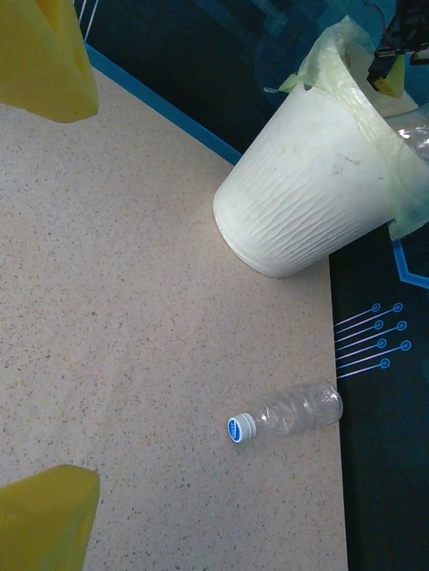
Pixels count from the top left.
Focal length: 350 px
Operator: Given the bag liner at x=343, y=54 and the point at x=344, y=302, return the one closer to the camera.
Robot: bag liner at x=343, y=54
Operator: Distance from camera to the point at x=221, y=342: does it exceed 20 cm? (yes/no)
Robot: yes
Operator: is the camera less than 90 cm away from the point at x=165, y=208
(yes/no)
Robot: yes
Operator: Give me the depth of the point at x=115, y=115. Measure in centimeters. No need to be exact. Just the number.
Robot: 60
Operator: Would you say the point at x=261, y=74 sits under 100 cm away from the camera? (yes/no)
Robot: yes
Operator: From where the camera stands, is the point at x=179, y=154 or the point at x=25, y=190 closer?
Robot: point at x=25, y=190
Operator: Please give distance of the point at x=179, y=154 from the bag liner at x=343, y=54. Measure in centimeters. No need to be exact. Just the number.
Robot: 32
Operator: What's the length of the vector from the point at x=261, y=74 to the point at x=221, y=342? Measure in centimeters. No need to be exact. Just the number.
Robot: 52
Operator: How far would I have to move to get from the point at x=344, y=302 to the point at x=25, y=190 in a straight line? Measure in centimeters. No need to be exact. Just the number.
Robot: 58
